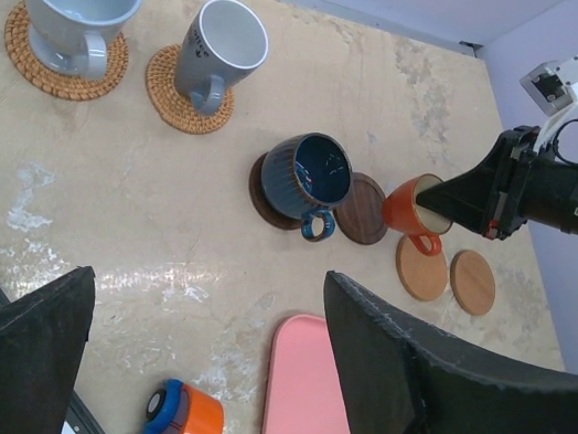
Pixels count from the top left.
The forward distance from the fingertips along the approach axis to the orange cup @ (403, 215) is 220 mm.
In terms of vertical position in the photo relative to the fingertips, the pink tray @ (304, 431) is further down.
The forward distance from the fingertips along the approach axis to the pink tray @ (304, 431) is 36 mm.
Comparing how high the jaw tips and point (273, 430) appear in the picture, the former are higher.
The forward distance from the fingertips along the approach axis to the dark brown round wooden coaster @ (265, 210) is 218 mm.
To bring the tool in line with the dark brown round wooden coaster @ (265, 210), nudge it right.
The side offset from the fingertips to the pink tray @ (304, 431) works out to 80 mm right.
